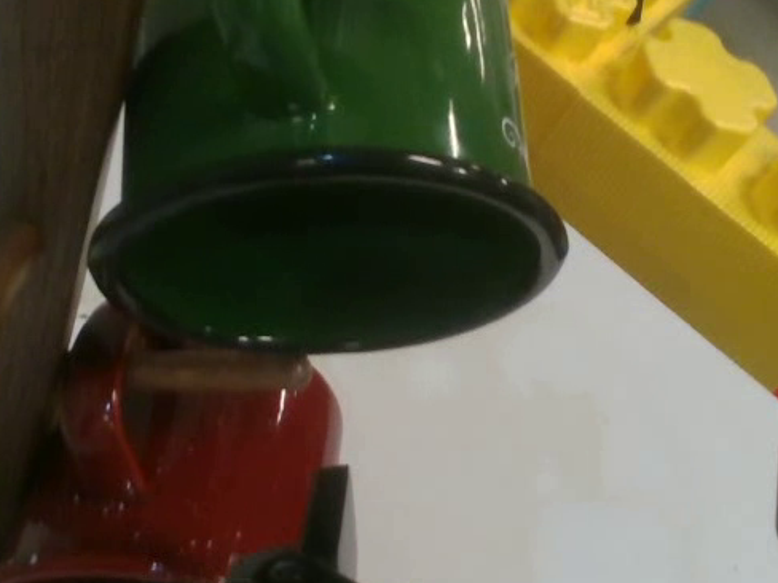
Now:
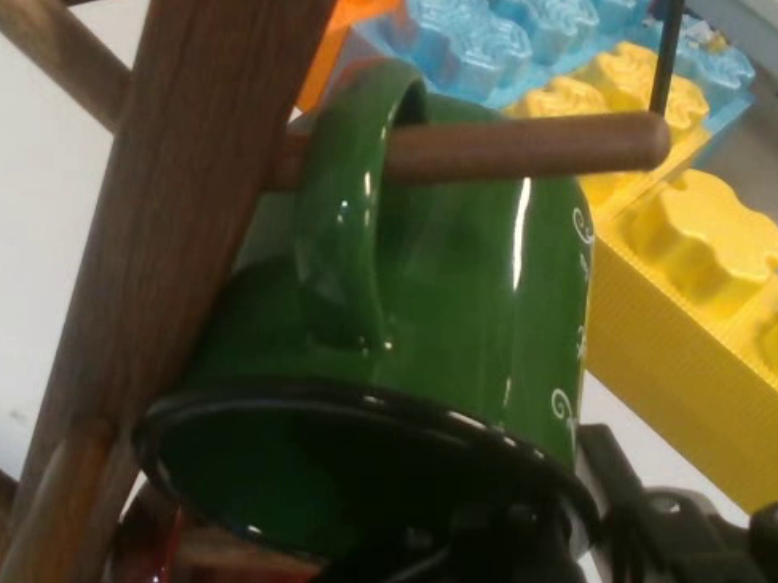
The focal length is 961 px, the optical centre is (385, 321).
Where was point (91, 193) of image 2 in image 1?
hidden
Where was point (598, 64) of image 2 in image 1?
out of view
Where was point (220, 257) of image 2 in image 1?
[121, 24]
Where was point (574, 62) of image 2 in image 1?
out of view
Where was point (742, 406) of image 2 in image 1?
[729, 262]
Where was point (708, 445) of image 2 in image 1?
[696, 302]
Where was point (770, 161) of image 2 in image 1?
[764, 22]
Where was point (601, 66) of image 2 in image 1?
out of view
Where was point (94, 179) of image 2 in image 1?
hidden
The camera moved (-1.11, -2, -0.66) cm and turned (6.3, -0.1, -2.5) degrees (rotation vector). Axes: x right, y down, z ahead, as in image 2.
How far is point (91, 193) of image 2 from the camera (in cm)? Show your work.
Same point in image 1: hidden, so can't triangulate
Depth ≈ 50.4 cm
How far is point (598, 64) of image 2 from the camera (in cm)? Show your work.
Same point in image 1: out of view, so can't triangulate
Depth ≈ 96.9 cm
